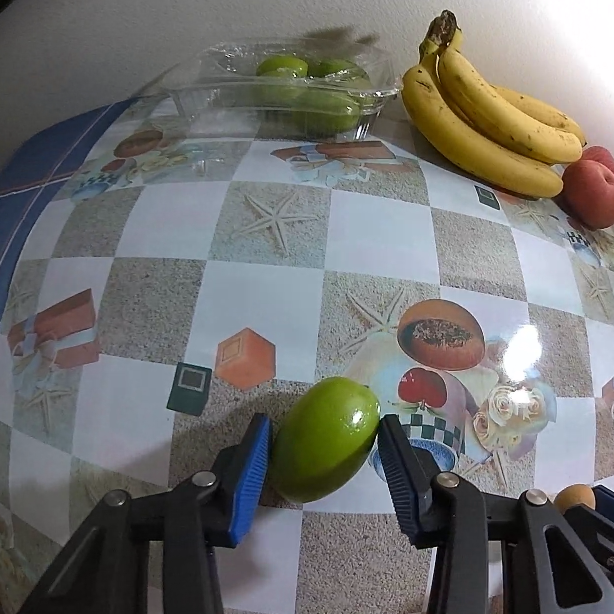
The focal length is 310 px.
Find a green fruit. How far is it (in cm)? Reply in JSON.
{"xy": [325, 436], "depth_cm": 10.6}
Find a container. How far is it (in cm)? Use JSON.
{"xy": [217, 91], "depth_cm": 17.1}
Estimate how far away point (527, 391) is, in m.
0.15
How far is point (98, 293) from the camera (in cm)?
15.2
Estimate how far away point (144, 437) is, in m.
0.13
